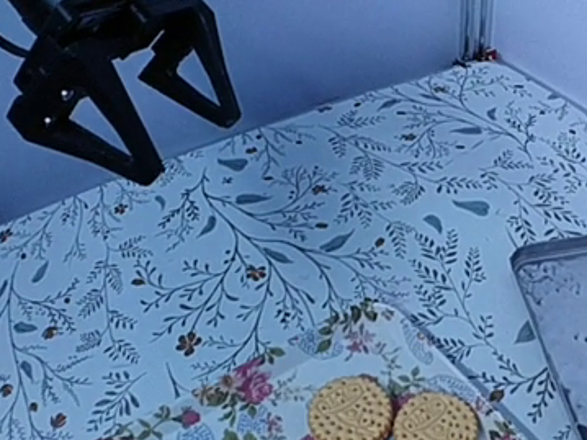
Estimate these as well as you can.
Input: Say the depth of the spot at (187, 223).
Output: 46.9 cm
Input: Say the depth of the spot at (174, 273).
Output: 42.4 cm
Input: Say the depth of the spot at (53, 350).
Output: 37.7 cm
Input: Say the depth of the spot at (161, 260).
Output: 43.6 cm
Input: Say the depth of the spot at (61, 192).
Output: 59.5 cm
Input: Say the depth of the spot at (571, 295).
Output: 35.0 cm
